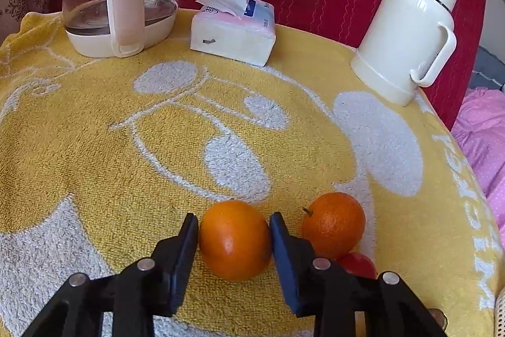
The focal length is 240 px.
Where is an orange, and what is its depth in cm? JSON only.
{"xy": [234, 243], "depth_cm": 9.9}
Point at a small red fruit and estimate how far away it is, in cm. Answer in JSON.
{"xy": [358, 264], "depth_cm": 10.9}
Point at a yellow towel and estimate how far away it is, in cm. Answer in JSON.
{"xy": [81, 151], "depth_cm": 13.9}
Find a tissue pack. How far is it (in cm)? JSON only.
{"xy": [231, 32], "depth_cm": 22.6}
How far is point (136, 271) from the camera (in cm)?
7.1
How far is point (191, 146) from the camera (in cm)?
16.1
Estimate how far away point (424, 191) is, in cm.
18.8
